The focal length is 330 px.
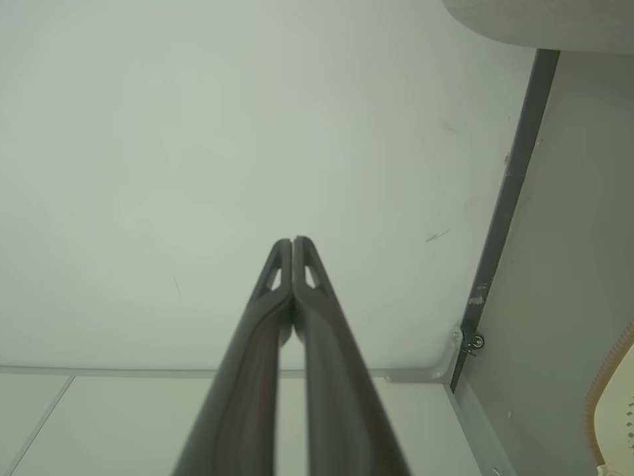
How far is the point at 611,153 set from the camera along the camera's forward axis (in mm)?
611

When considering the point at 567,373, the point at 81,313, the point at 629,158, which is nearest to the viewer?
the point at 629,158

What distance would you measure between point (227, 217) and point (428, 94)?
0.52m

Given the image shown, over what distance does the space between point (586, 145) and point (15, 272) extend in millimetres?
1386

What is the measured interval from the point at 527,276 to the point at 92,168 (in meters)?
1.05

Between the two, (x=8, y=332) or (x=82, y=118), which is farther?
(x=8, y=332)

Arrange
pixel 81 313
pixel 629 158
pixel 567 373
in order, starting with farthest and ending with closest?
pixel 81 313 > pixel 567 373 > pixel 629 158

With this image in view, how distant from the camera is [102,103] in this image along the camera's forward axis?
2.120ft

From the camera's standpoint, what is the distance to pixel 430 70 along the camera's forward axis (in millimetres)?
700

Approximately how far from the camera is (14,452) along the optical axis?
29.06 inches

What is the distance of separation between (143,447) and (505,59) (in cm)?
126.6

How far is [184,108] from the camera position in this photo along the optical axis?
676 millimetres

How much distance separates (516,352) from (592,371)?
21.9cm

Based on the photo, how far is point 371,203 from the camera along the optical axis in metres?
0.83

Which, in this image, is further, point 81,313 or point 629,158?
point 81,313

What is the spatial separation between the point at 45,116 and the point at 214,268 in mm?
510

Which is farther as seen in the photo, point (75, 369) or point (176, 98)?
point (75, 369)

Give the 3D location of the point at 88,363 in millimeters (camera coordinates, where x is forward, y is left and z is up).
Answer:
(1004, 787, -430)

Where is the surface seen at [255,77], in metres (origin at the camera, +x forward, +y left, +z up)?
(0.666, 0.123, 0.322)

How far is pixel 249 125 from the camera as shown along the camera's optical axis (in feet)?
2.32

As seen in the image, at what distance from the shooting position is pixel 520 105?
75.0 cm

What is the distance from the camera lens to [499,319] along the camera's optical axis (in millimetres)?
925

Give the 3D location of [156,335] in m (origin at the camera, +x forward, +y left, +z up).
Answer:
(0.967, 0.509, -0.309)
